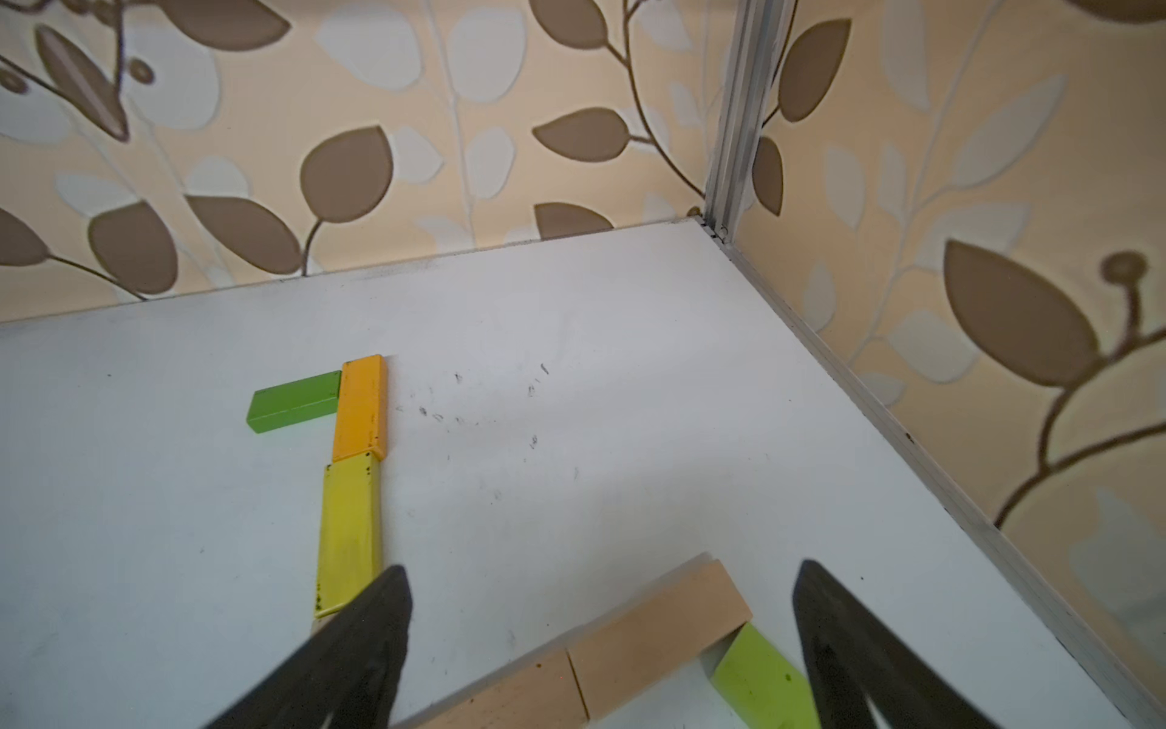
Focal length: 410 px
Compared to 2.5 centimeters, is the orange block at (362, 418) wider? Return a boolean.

true

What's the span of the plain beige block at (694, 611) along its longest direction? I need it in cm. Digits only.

9.2

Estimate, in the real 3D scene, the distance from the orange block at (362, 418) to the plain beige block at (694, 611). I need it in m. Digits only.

0.248

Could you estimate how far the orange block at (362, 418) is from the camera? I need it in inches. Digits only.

11.6

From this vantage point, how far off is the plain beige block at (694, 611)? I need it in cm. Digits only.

21.5

